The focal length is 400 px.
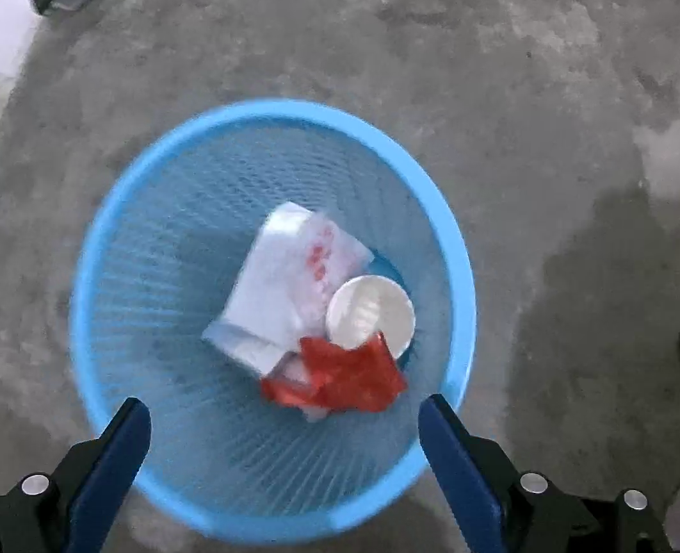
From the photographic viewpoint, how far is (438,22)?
42.9 centimetres

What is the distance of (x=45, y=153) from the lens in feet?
1.983

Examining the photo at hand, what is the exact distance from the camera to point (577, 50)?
38.0 cm

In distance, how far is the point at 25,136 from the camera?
644mm

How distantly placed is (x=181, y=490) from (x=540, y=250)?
388mm

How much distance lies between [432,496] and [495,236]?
0.925 feet

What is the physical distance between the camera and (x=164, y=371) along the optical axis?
30.4 centimetres

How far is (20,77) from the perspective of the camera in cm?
71.1

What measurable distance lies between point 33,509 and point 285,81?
0.518m

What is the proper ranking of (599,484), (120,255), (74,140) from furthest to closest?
(74,140) → (599,484) → (120,255)

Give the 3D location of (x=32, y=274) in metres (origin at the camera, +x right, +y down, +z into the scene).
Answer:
(-0.560, -0.013, 0.565)

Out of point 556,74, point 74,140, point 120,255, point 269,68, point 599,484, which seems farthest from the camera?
point 74,140

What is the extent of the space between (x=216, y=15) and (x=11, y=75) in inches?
29.10

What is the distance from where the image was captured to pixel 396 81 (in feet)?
1.417

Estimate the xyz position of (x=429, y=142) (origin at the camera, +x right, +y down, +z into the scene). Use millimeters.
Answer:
(102, -148, 413)

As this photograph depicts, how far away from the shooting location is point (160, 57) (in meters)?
0.545

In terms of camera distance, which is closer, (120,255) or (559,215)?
(120,255)

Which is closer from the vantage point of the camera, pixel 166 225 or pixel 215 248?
pixel 166 225

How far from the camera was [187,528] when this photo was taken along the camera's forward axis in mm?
430

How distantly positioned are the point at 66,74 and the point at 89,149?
284 mm

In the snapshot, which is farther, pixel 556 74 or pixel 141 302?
pixel 556 74

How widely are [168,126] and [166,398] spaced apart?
41.0 centimetres

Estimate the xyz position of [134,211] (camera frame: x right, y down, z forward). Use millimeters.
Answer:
(-153, -52, 265)
